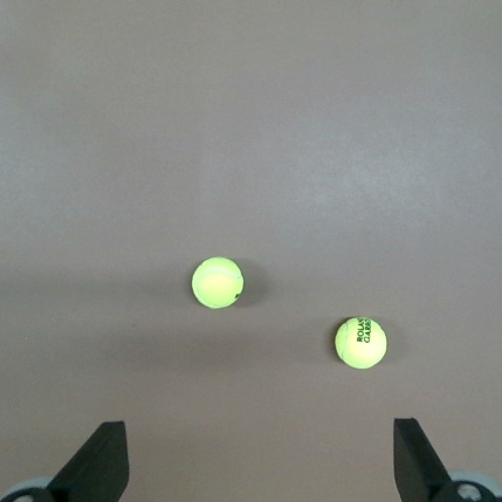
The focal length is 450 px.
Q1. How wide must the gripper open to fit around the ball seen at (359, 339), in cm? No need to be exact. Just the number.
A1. 7

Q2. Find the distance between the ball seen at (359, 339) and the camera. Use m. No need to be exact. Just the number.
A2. 0.59

